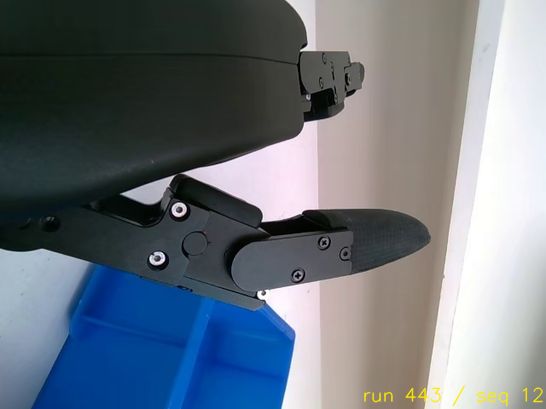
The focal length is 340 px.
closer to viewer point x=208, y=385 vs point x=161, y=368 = Point x=161, y=368
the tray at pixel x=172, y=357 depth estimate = 0.139 m
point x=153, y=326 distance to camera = 0.147 m
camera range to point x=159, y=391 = 0.133 m
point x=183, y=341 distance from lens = 0.141 m
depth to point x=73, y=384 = 0.142 m
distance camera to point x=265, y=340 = 0.257 m
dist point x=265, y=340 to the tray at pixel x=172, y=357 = 0.131 m
